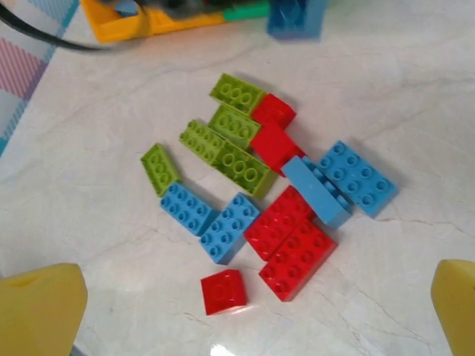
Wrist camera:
[request] Quick one: is the blue brick at (299, 9) farther from the lens than the legos, or closer?
[reply] closer
[request] Tell me if the gripper is on the right or left side of the blue brick at (299, 9) as shown in the photo.
[reply] left
[request] From the camera's view, does the legos sit left or right of the gripper?
[reply] right
[request] With the blue brick at (299, 9) as the reference, is the legos down or up on screen?
[reply] down
